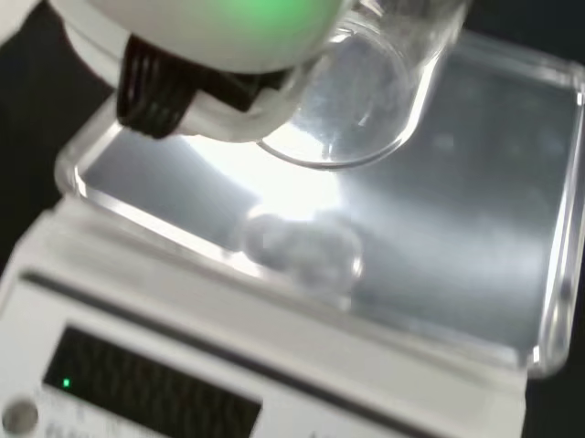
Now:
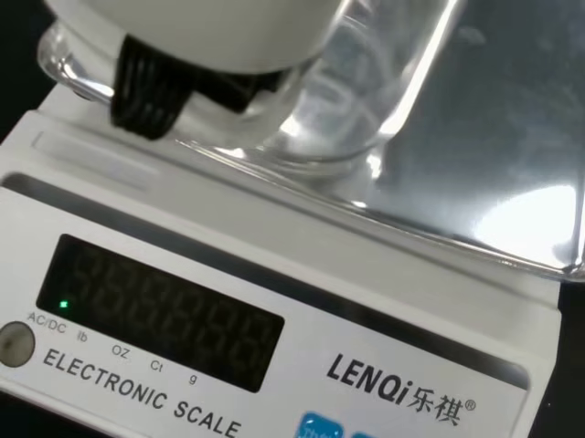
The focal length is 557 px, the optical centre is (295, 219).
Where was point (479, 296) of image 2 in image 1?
[445, 383]
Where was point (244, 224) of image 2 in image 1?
[228, 313]
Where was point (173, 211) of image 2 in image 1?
[164, 301]
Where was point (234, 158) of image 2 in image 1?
[222, 252]
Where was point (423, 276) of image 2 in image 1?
[393, 364]
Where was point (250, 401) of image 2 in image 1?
out of view
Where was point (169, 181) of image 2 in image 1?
[163, 273]
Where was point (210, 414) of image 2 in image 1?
out of view
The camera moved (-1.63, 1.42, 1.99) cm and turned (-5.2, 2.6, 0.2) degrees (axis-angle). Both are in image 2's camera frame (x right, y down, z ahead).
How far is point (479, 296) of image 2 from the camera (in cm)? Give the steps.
In image 1: (445, 383)
Lens distortion: small
Corrected for the turn = (445, 383) rotated by (5.2, -2.6, -0.2) degrees = (416, 327)
Shift in x = 416 − 479 = -63 px
Pixels from centre = 416 − 295 = 121 px
Depth = (focal length × move right − pixels from centre × move ahead) ÷ shift = (557 × (-1.63) − 121 × 1.99) ÷ (-63) = (-907.91 − 240.79) ÷ (-63) = -1148.7 ÷ (-63) = 18.2 cm
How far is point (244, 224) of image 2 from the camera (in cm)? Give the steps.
In image 1: (228, 313)
Lens distortion: small
Corrected for the turn = (228, 313) rotated by (5.2, -2.6, -0.2) degrees = (203, 262)
Shift in x = 203 − 244 = -41 px
Pixels from centre = 203 − 295 = -92 px
Depth = (focal length × move right − pixels from centre × move ahead) ÷ shift = (557 × (-1.63) − (-92) × 1.99) ÷ (-41) = (-907.91 − (-183.08)) ÷ (-41) = -724.83 ÷ (-41) = 17.7 cm
